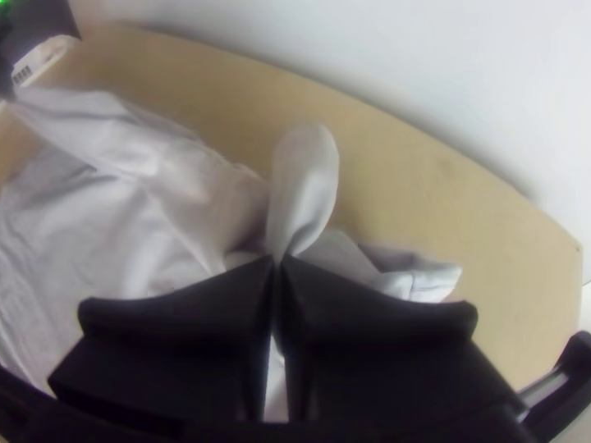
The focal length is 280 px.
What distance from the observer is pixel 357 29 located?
38.5 cm

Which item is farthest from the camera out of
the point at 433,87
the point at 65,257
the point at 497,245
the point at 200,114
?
the point at 433,87

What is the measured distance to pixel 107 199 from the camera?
281 mm

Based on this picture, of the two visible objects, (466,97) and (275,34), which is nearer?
(466,97)

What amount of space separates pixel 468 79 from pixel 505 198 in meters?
0.197

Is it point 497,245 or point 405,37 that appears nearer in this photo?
point 497,245

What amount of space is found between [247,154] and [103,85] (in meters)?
0.344

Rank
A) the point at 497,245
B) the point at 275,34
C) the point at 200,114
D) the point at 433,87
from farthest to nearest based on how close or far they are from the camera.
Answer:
the point at 275,34, the point at 433,87, the point at 200,114, the point at 497,245

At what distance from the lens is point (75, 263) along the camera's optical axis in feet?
0.792

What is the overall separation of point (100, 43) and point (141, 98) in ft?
1.205

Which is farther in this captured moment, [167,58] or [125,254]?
[167,58]

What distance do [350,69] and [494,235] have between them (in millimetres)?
379

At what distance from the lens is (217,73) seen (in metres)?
0.399

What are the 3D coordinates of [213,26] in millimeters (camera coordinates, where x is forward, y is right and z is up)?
(528, -192, 456)

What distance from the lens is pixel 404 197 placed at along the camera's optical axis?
12.09 inches

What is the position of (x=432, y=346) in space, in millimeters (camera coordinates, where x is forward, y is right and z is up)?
(43, 24, -23)

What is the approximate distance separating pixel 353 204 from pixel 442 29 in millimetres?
307

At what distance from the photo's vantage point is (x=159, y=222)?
274 mm

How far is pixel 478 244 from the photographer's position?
0.930 ft

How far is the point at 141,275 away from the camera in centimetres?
24.7

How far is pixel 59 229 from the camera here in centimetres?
25.7

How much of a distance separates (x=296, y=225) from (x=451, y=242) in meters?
0.243

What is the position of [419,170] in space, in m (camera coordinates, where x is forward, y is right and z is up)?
(0.327, 0.156, 0.061)
